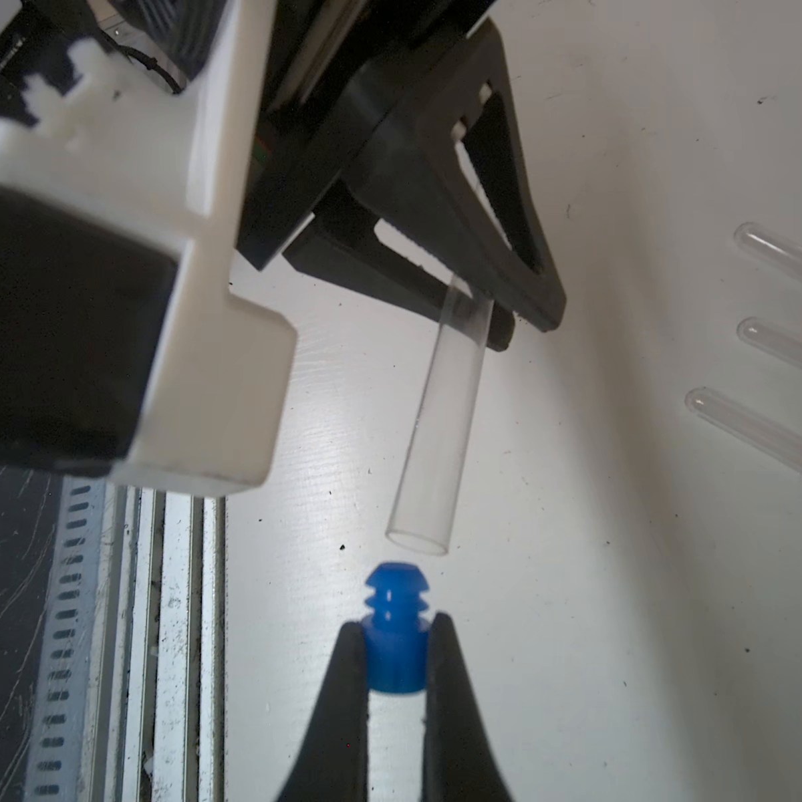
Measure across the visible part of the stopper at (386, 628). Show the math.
True size ≈ 1.3 cm
Edge pixels: (363, 628), (428, 628)
Apparent size = 428 − 363 = 65 px
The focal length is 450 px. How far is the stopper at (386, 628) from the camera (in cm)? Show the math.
Depth = focal length × true size ÷ apparent size = 450 × 1.3 ÷ 65 = 9.0 cm
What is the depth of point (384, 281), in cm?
14.1
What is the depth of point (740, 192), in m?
0.267
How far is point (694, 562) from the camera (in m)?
0.219
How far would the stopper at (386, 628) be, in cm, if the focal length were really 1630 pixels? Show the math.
Depth = focal length × true size ÷ apparent size = 1630 × 1.3 ÷ 65 = 32.6 cm
